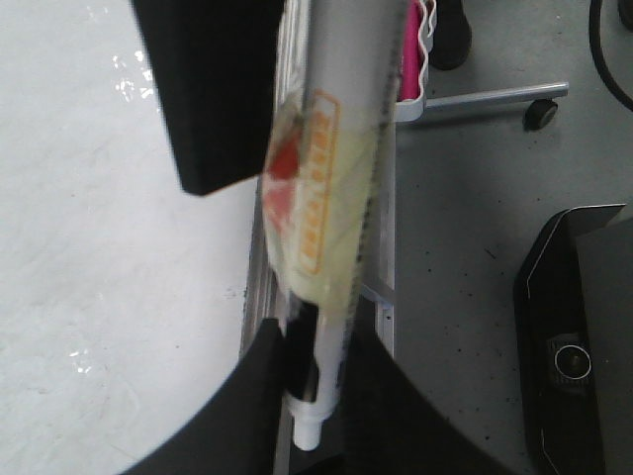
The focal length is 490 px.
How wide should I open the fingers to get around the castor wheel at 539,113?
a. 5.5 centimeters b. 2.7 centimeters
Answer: a.
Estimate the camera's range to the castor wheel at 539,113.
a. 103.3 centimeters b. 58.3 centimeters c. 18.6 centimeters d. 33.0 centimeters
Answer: a.
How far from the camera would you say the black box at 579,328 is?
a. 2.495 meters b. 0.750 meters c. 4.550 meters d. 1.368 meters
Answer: b.
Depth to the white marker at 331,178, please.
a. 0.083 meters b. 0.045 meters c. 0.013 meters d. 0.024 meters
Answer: a.
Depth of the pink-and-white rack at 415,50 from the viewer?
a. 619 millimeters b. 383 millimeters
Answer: b.
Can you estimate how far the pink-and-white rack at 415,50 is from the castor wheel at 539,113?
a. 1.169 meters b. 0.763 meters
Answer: b.
